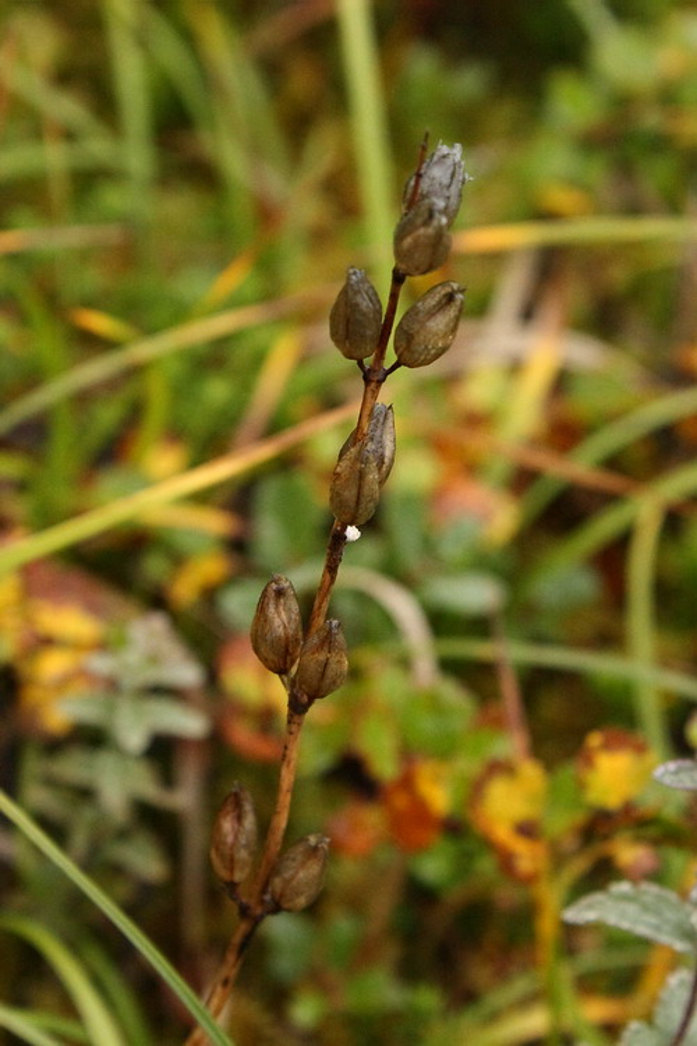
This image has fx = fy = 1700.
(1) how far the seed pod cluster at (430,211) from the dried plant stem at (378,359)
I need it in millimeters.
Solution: 12 mm
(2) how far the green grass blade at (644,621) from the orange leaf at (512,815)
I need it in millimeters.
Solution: 47 mm
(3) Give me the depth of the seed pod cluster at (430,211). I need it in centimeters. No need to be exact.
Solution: 13 cm
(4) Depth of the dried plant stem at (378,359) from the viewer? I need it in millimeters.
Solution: 130 mm
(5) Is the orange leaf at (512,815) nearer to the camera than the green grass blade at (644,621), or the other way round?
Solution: the orange leaf
